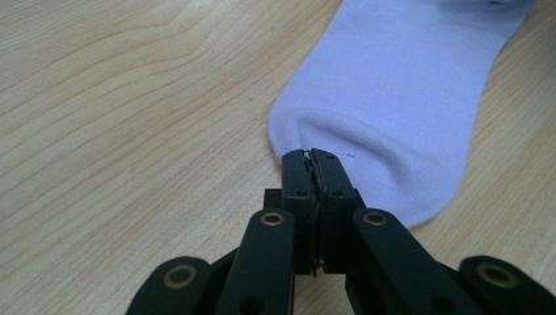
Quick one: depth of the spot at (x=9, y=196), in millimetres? 108 millimetres.
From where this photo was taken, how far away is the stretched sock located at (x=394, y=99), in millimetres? 129 millimetres.
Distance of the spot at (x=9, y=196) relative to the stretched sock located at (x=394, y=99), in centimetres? 16 centimetres.
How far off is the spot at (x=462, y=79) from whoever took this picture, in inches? 5 inches.
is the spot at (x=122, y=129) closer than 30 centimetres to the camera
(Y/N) Y.
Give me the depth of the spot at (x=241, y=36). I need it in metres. 0.15 metres.
